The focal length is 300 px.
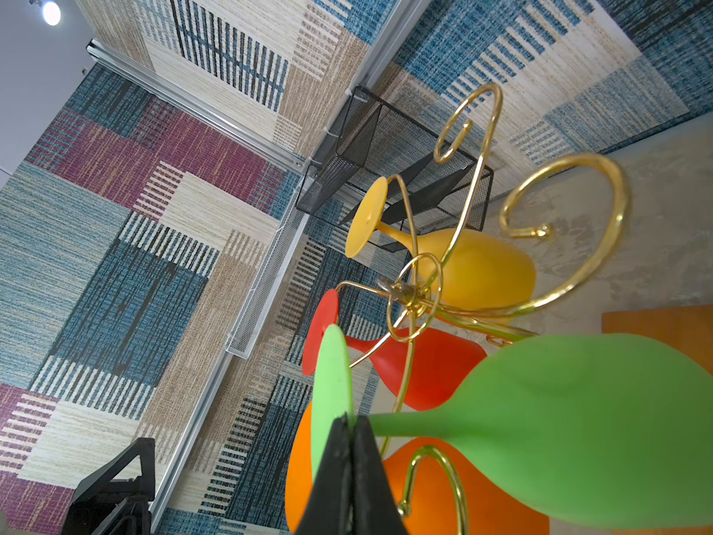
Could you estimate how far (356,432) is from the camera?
8.5cm

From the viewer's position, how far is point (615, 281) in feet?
1.31

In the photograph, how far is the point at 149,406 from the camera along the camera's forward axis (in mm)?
670

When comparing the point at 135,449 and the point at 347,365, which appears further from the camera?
the point at 135,449

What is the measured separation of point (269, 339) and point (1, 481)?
54.6 cm

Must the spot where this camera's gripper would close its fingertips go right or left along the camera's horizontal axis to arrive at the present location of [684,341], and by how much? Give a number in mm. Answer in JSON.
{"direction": "right", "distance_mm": 327}

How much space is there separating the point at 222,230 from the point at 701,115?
88.4 cm

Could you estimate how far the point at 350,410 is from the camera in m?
0.09

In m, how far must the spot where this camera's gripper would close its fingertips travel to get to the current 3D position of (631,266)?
0.46

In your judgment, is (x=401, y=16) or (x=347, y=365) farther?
(x=401, y=16)

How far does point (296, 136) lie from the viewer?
2.491 ft

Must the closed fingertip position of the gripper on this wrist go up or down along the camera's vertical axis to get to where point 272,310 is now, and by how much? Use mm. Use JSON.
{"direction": "down", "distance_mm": 58}

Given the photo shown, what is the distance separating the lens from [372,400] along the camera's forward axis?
2.845ft

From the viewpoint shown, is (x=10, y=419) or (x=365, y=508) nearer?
(x=365, y=508)

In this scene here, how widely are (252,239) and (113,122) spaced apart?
1.329 ft

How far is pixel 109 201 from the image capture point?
2.228ft

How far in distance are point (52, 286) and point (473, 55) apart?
90.0 cm

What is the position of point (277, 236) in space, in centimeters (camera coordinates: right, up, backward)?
(-20.9, 7.5, -78.6)

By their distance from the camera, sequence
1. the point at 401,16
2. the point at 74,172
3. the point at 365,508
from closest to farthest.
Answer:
the point at 365,508 < the point at 401,16 < the point at 74,172

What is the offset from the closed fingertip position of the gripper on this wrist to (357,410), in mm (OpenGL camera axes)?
(5, -329, -762)

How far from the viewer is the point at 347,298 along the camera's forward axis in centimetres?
88.7

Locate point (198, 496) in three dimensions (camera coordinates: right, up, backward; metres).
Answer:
(-0.366, -0.494, -0.690)

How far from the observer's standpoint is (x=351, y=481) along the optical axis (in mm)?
73

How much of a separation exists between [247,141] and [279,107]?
7.23 inches

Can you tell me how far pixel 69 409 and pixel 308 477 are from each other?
721mm

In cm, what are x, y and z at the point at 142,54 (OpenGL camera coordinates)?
(-48.5, 45.3, -66.4)

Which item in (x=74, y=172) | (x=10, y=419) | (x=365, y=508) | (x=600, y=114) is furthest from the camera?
(x=74, y=172)
